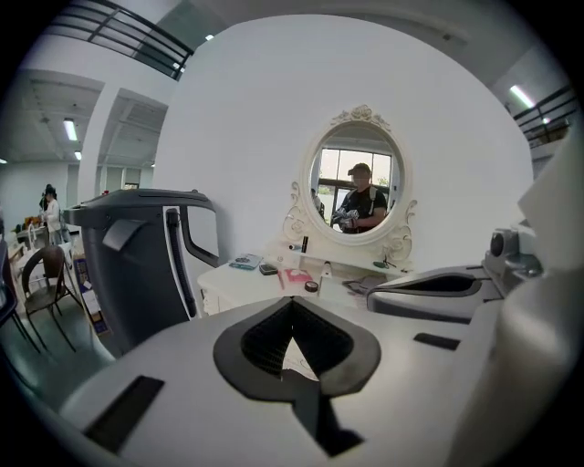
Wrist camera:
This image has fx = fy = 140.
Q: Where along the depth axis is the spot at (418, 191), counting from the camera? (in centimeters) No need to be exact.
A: 51
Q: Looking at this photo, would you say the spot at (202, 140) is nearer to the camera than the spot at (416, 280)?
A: Nope
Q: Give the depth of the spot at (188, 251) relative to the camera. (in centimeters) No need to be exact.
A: 53
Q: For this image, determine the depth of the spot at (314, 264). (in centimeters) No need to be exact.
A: 68
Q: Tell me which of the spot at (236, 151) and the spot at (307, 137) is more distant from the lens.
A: spot at (236, 151)
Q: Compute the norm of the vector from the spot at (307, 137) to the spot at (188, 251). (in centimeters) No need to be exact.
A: 79
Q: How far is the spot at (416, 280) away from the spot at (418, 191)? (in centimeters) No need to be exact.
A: 69
